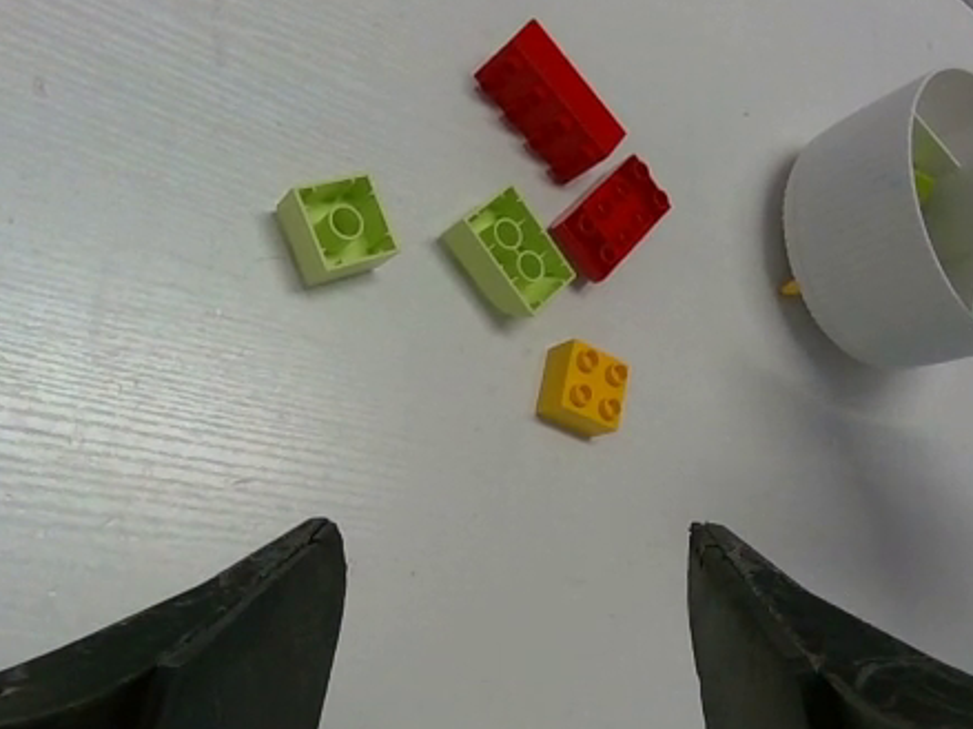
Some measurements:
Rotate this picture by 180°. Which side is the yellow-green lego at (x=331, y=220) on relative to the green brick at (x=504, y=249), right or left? right
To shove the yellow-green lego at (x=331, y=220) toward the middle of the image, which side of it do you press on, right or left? left
